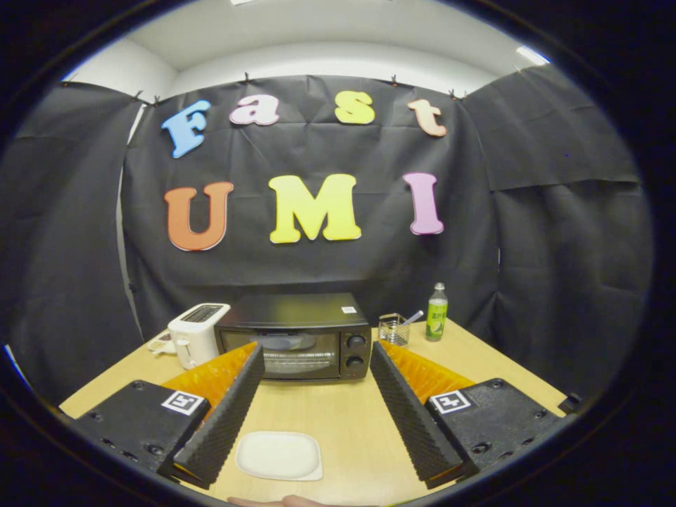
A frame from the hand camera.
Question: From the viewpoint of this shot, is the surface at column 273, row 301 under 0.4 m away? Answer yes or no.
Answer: no

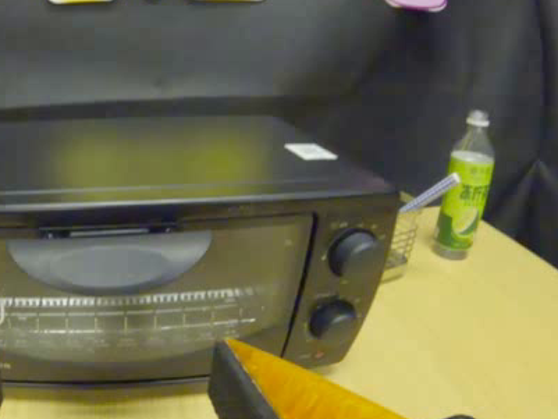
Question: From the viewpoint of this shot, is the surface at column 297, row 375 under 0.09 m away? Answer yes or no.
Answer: no

